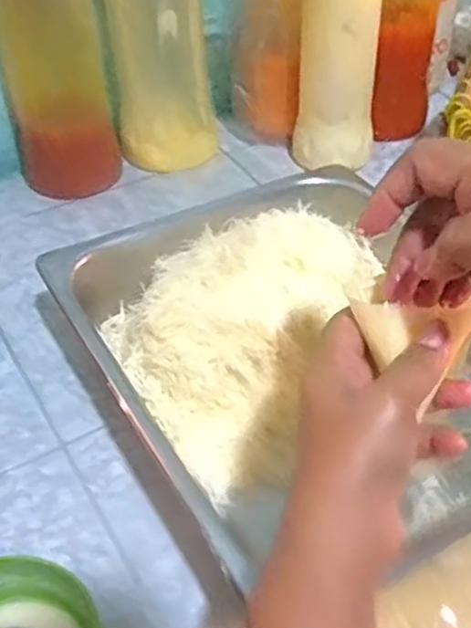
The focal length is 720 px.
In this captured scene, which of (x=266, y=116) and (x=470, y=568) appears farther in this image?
(x=266, y=116)

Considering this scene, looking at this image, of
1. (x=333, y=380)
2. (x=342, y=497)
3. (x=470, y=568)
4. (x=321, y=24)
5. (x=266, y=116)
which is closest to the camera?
(x=342, y=497)

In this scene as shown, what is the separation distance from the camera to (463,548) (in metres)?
0.380

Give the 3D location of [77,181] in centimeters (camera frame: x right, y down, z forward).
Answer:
(-14.3, -11.8, 68.5)

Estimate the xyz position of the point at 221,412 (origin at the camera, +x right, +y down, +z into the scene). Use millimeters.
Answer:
(-9, 64, 468)

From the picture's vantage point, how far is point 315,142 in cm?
69.2

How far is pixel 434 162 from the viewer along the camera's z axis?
0.967 feet

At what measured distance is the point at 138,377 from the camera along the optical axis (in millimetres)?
478

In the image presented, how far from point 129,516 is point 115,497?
17 millimetres

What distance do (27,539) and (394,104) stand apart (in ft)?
1.782

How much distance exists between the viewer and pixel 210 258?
0.505 metres

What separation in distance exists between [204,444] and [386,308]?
0.564 ft

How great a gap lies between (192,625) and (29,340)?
0.255 meters

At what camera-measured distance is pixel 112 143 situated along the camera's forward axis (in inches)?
27.08

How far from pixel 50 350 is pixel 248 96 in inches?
12.97

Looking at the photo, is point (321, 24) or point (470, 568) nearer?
point (470, 568)

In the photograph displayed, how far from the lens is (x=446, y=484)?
1.428ft

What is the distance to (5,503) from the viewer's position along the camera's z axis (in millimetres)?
439

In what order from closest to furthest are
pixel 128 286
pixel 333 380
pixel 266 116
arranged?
1. pixel 333 380
2. pixel 128 286
3. pixel 266 116

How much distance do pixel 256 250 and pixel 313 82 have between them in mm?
259

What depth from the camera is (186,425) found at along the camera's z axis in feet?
1.513

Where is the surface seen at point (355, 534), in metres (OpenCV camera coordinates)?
(0.048, 0.088, 0.280)

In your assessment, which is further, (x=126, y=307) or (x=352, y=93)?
(x=352, y=93)
